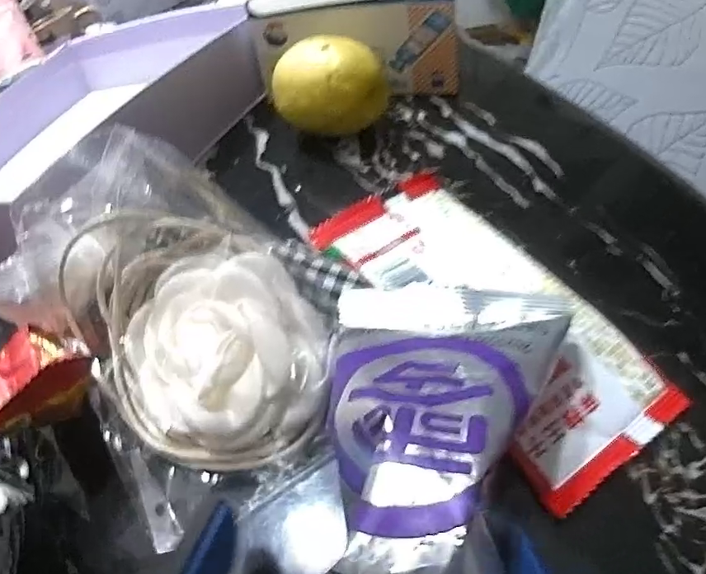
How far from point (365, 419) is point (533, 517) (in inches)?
2.29

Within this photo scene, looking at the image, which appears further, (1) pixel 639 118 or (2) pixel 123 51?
(1) pixel 639 118

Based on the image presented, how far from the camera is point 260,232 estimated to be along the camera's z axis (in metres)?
0.169

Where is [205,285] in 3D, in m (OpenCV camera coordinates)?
(-0.044, -0.001, 0.147)

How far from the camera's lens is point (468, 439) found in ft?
0.290

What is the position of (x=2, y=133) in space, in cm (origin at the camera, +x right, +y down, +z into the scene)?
(-28.3, -13.9, 33.1)

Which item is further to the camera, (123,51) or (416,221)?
(123,51)

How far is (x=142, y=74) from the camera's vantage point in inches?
14.69

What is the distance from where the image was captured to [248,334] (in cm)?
13.9

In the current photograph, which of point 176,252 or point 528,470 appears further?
point 176,252

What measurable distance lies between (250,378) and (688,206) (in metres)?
0.203

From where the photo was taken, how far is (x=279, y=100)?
240mm

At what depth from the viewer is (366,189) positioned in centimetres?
22.4

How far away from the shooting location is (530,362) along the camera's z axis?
0.358 ft

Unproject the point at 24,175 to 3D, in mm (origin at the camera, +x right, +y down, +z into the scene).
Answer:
(-239, -92, 312)

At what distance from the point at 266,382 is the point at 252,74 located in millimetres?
229

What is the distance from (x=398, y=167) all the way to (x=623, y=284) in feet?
0.377

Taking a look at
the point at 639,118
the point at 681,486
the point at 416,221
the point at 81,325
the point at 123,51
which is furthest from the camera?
the point at 639,118

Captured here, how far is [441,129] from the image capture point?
10.05 inches

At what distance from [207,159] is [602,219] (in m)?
0.202

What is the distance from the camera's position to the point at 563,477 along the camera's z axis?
12.1 centimetres

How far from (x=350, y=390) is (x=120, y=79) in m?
0.397

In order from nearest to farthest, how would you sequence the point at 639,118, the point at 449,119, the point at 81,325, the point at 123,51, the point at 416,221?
the point at 81,325
the point at 416,221
the point at 449,119
the point at 123,51
the point at 639,118
